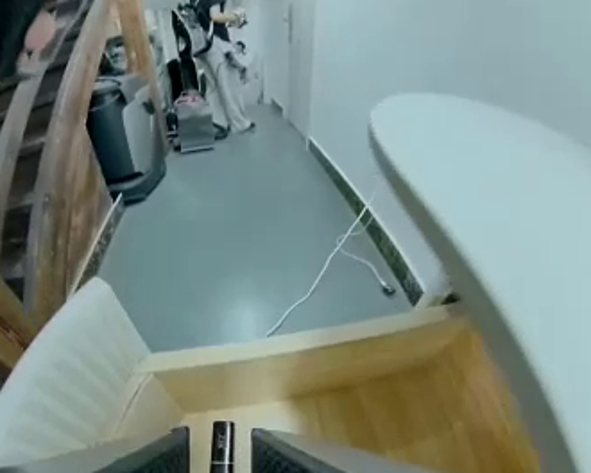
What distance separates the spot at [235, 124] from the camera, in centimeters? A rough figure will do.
263 centimeters.
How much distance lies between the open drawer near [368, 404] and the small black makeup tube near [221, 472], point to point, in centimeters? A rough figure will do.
15 centimeters.
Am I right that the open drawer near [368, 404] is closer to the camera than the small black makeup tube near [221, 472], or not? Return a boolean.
False
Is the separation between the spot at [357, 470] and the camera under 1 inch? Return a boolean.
False
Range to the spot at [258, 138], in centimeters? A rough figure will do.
246 centimeters.
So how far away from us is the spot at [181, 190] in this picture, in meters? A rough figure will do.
1.63 meters.
